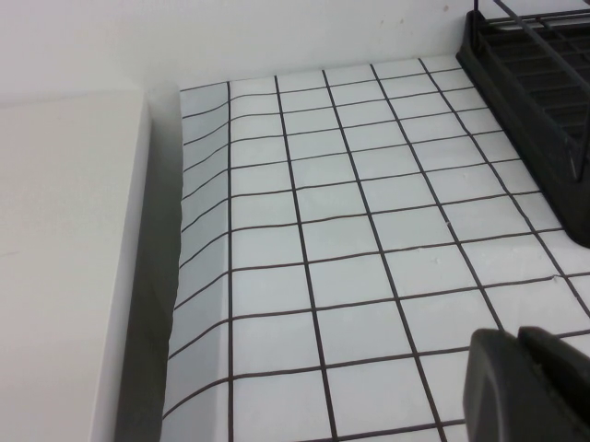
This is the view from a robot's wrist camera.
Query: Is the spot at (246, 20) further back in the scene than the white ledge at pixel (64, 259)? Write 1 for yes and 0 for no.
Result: 1
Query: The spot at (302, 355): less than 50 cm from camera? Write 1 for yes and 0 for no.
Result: 1
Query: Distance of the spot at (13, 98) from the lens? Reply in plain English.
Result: Estimated at 54.5 cm.
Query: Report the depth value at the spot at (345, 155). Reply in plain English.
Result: 48.4 cm.
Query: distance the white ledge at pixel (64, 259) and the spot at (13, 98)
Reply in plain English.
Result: Just about 25.1 cm.
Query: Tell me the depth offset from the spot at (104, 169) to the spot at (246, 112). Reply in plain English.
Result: Estimated 9.4 cm.
